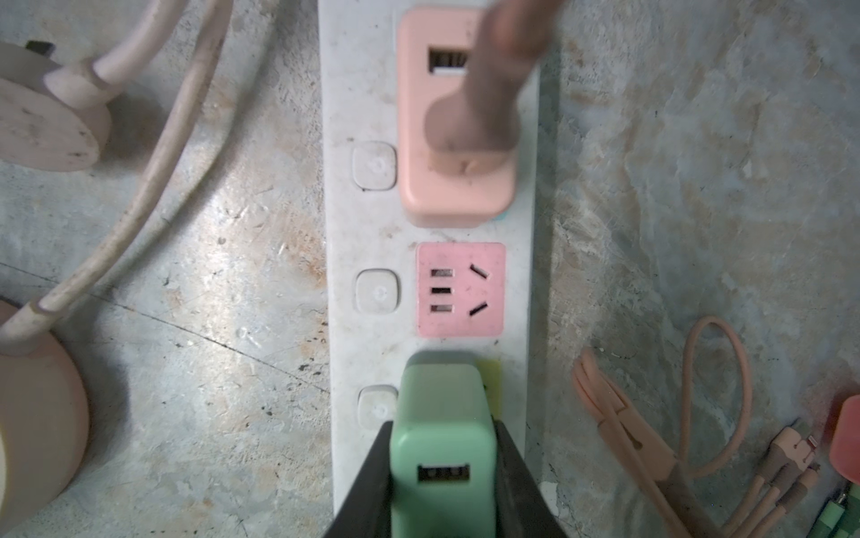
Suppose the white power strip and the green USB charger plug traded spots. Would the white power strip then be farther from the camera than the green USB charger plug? no
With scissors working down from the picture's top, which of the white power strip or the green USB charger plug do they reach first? the white power strip
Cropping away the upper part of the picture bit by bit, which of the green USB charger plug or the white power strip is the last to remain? the green USB charger plug
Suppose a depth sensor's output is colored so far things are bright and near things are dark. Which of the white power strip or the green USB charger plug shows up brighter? the white power strip
